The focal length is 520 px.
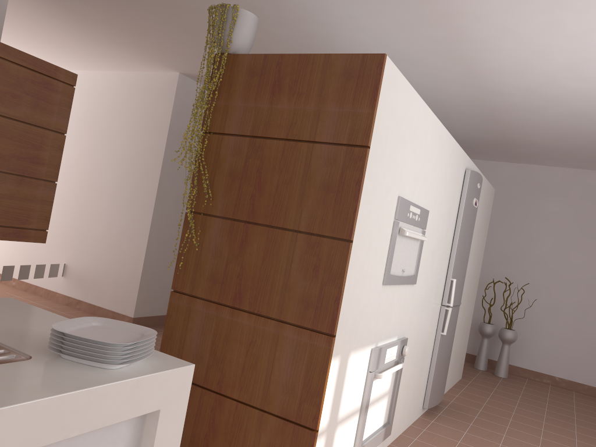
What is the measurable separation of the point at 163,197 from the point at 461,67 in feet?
9.80

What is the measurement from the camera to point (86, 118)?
5530mm

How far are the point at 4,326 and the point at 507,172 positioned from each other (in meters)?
6.04

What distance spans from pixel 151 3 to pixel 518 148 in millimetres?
4012

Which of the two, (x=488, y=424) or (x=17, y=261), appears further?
(x=17, y=261)

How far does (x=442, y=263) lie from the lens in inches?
147

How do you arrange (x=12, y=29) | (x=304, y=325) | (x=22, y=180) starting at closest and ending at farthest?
(x=304, y=325), (x=22, y=180), (x=12, y=29)

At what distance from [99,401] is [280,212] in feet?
4.35

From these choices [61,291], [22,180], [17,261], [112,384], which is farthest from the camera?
[17,261]

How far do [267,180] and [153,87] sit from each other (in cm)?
325

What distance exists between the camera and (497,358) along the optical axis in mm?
6190

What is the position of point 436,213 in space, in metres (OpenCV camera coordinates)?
(0.90, -0.06, 3.36)

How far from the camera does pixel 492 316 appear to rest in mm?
6263

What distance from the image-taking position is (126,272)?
5043mm

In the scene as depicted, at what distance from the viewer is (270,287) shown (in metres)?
2.30

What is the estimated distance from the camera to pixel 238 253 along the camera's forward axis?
2.40m

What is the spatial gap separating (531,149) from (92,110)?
15.3 ft

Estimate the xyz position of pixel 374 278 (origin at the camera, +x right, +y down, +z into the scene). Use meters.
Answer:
(0.37, 0.26, 2.48)

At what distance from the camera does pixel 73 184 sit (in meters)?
5.52

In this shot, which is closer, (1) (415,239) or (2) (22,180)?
(1) (415,239)

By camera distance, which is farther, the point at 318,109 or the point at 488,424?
the point at 488,424

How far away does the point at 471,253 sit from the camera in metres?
4.75

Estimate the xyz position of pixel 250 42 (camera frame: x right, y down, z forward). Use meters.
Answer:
(-0.24, -0.90, 2.57)
